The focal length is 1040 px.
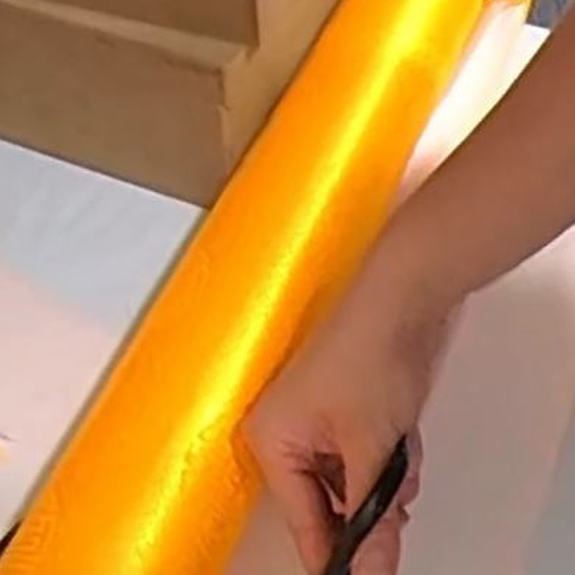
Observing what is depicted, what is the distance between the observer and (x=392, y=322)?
16.66 inches

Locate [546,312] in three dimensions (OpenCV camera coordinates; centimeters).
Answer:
(14.1, 1.4, 56.5)

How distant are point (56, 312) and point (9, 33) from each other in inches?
6.11

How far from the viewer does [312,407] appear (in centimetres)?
43.2

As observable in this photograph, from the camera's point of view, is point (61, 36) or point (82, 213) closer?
point (61, 36)

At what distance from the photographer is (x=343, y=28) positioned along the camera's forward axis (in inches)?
24.95

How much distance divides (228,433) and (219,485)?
0.023 meters

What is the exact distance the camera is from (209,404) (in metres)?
0.474

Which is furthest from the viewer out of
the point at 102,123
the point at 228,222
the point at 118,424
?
the point at 102,123

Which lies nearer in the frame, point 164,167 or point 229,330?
point 229,330

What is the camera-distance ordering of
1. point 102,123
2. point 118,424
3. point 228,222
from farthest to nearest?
point 102,123 → point 228,222 → point 118,424

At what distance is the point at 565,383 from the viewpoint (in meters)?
0.541

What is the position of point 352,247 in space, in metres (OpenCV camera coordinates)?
(0.034, -0.021, 0.536)

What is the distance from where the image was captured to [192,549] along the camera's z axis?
44.6cm

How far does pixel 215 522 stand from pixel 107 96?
0.809ft

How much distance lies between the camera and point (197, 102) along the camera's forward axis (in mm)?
557

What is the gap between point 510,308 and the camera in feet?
1.843

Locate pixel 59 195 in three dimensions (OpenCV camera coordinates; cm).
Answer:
(-13.8, -5.6, 64.4)

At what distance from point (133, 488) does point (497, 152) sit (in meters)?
0.205

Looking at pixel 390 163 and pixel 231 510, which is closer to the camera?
pixel 231 510

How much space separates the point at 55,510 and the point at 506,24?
46.7cm

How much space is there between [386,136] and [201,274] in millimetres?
145

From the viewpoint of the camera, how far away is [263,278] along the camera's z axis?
0.521 meters
